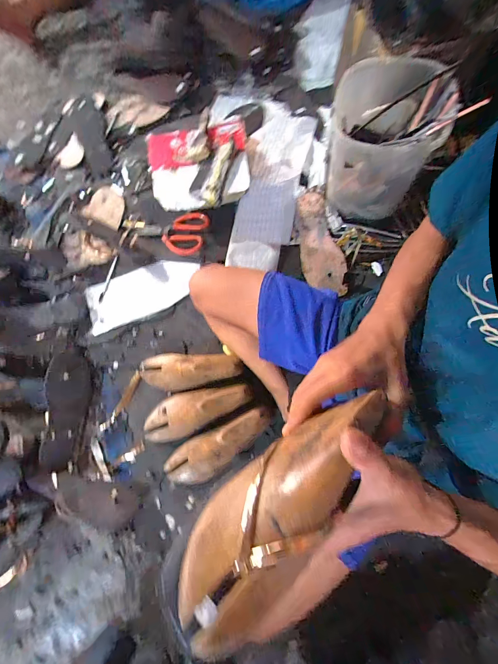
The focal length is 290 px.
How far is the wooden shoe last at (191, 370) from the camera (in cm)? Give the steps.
Edges: (139, 372), (242, 371)
True size ≈ 22.0 cm
Size in the image = √((242 - 139)² + (372 - 371)²) = 103 px
Depth = focal length · true size / size in the image = 290 · 22.0 / 103 = 61.9 cm
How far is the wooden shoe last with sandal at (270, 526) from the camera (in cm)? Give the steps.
Edges: (383, 393), (190, 650)
True size ≈ 24.8 cm
Size in the image = √((383 - 190)² + (650 - 393)²) = 321 px
Depth = focal length · true size / size in the image = 290 · 24.8 / 321 = 22.4 cm
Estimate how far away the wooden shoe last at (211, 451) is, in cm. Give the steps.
Edges: (166, 476), (272, 417)
True size ≈ 24.0 cm
Size in the image = √((272 - 166)² + (476 - 417)²) = 121 px
Depth = focal length · true size / size in the image = 290 · 24.0 / 121 = 57.5 cm
